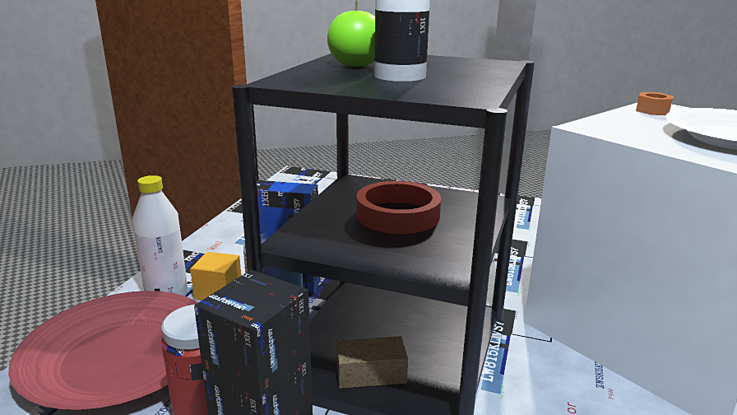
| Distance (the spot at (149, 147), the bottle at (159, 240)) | 140.2 cm. |
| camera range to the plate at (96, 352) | 70.4 cm. |
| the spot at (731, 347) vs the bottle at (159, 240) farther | The bottle at (159, 240). |
